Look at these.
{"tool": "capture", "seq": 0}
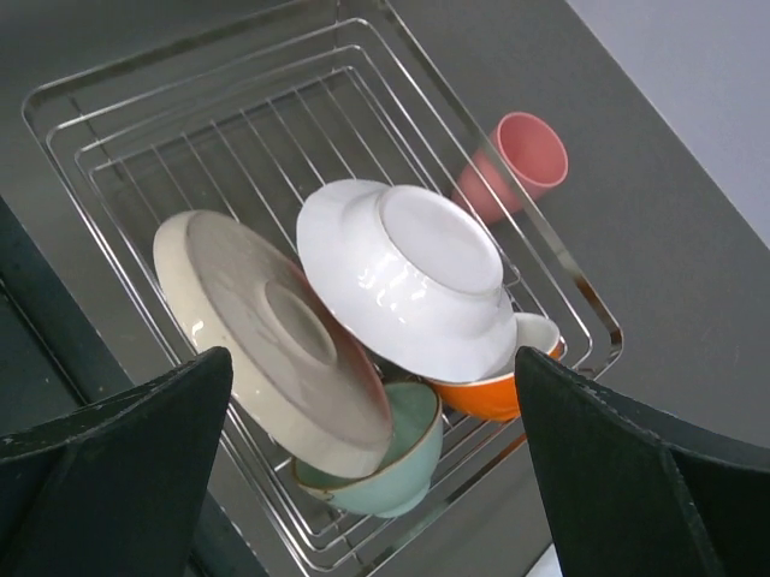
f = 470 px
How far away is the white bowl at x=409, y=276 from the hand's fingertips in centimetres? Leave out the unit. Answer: 18.2
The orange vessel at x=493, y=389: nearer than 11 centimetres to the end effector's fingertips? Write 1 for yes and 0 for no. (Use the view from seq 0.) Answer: 0
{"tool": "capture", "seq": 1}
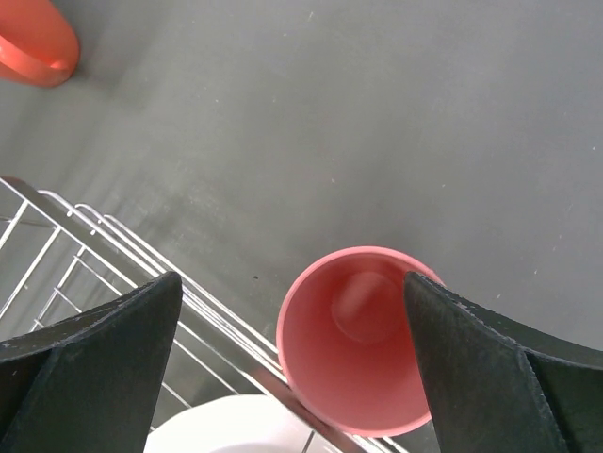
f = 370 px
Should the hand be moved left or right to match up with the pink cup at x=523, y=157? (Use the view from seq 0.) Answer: right
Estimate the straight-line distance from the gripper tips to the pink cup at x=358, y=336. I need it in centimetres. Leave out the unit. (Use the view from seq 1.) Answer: 12.4
